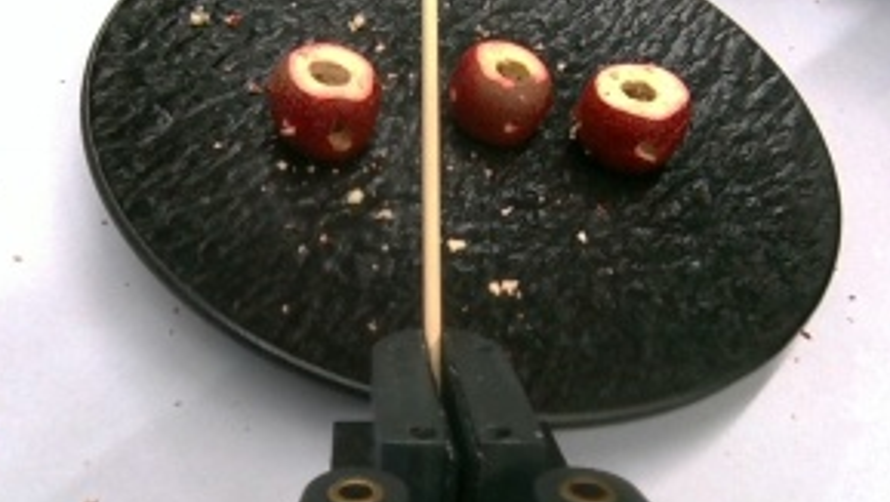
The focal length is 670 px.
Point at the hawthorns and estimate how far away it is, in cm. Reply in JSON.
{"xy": [327, 100], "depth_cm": 16.7}
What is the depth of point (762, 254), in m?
0.172
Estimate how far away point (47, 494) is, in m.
0.138
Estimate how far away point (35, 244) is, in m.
0.170
